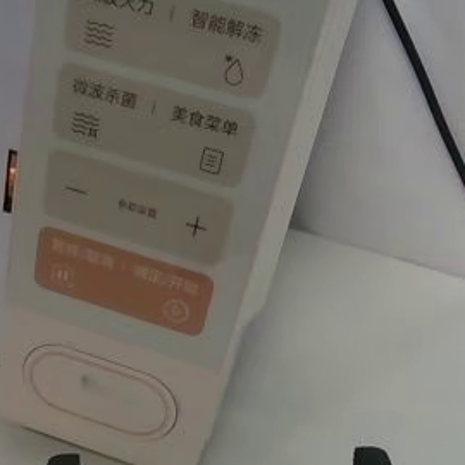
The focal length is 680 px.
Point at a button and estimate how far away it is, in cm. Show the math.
Position in the image: (102, 395)
Endpoints: (24, 362), (176, 419)
Apparent size = sqrt((176 - 24)**2 + (419 - 362)**2) = 162 px
Physical size ~ 5.8 cm
Depth = focal length * physical size / apparent size = 680 * 5.8 / 162 = 24.3 cm
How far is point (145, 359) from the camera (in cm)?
23.0
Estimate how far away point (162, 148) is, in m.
0.198
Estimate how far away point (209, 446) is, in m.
0.286
